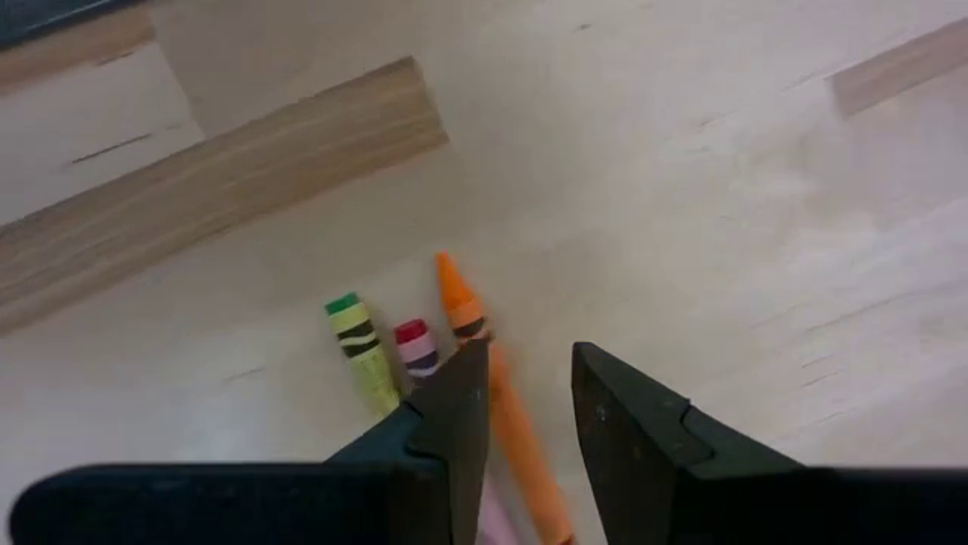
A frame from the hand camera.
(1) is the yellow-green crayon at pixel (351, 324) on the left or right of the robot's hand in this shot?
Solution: Left.
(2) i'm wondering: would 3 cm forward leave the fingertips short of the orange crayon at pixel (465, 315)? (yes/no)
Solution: No.
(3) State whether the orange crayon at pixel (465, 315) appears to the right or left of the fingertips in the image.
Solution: Left.
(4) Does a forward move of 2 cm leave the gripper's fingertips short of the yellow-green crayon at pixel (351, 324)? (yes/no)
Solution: No.
